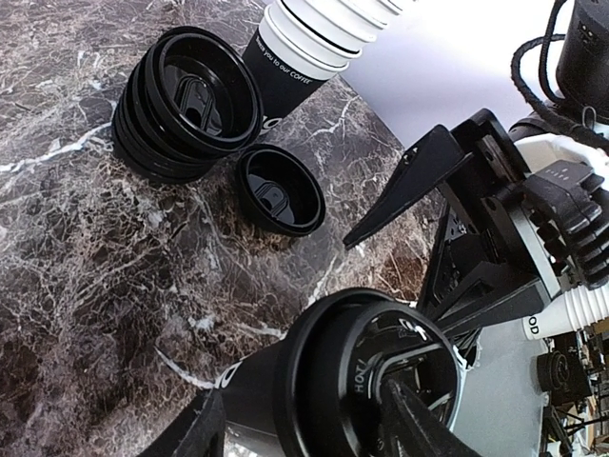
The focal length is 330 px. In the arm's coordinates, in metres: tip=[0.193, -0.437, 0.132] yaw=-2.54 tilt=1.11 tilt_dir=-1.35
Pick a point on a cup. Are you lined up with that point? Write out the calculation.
Cup: pixel (352, 381)
Going straight down, the gripper lands at: (304, 403)
Gap right in the picture: about 0.013 m
Gap up in the picture: about 0.007 m
Picture right, in the arm's axes = (cos(yaw), sin(yaw)) = (cos(-2.54), sin(-2.54)) = (-0.824, -0.566)
Picture up, in the arm's axes = (-sin(yaw), cos(yaw)) = (0.566, -0.824)
Move = gap right * picture right + gap up * picture up = 0.013 * (-0.824, -0.566) + 0.007 * (0.566, -0.824) = (-0.007, -0.013) m
New position = tip + move = (0.193, -0.437) + (-0.007, -0.013) = (0.186, -0.450) m
Length of the move = sqrt((-0.007)^2 + (-0.013)^2) = 0.015 m
Lined up (within 0.02 m)? 0.015 < 0.02, so yes
